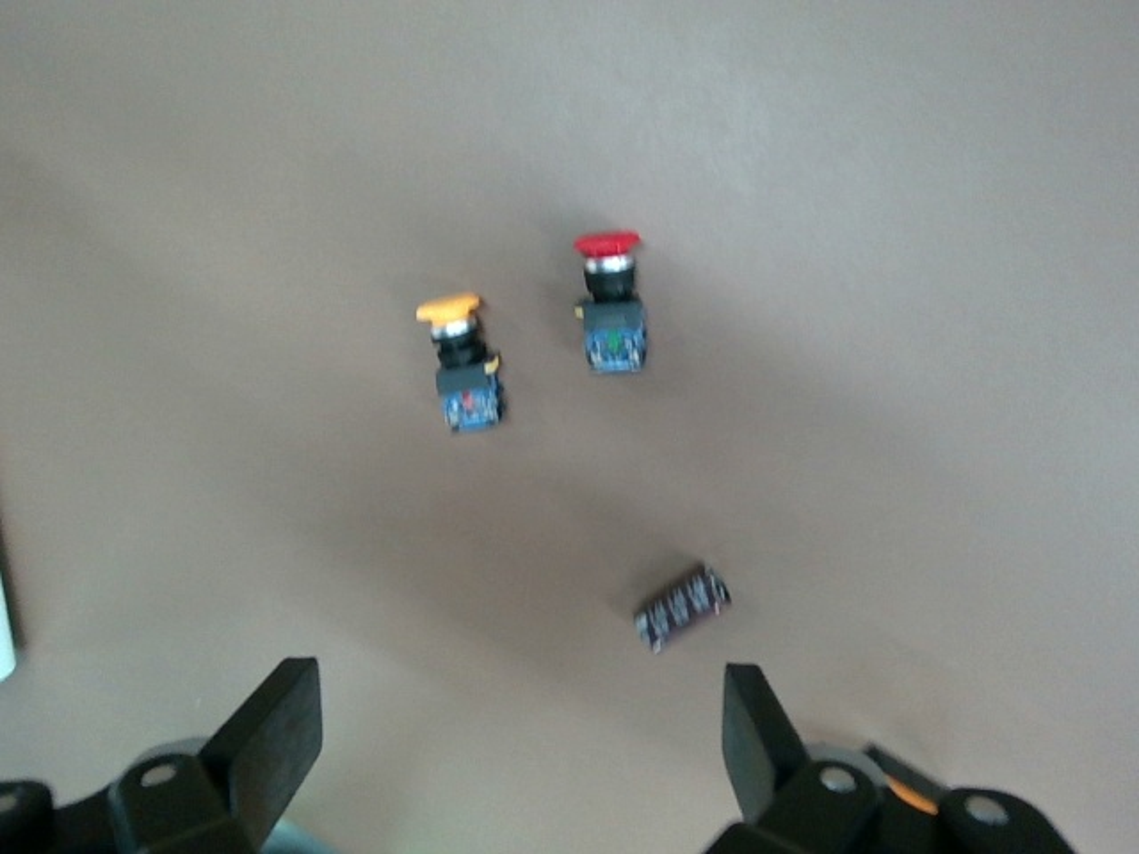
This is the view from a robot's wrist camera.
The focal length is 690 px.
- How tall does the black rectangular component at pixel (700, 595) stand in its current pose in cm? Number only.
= 3.0
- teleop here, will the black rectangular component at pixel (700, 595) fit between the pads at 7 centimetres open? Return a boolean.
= True
